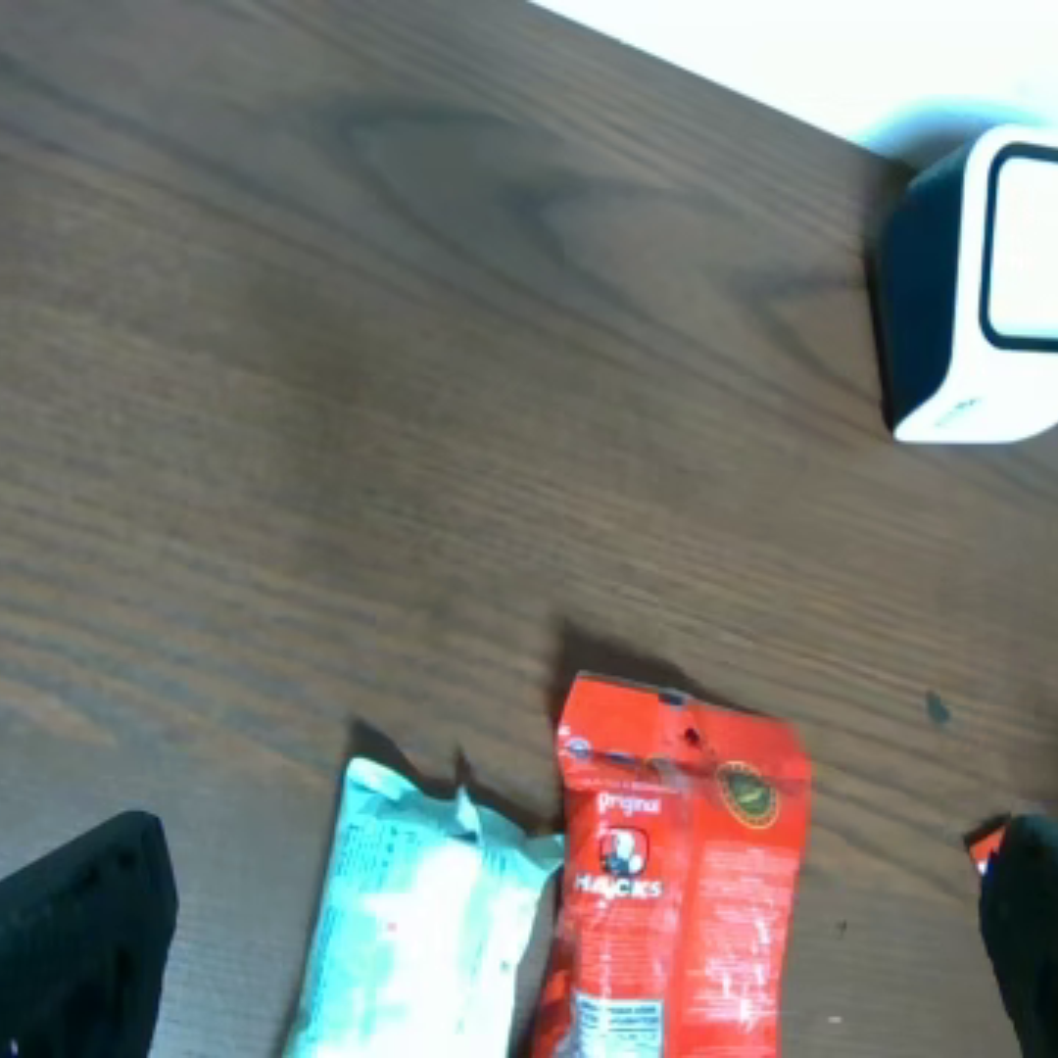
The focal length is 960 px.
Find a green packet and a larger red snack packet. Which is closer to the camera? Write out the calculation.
Green packet: at (436, 868), depth ≈ 31.8 cm
Larger red snack packet: at (686, 768), depth ≈ 35.4 cm
Depths: 31.8 < 35.4
Closer to the camera: green packet
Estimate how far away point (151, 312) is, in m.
0.353
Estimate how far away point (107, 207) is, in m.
0.355
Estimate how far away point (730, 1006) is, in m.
0.338
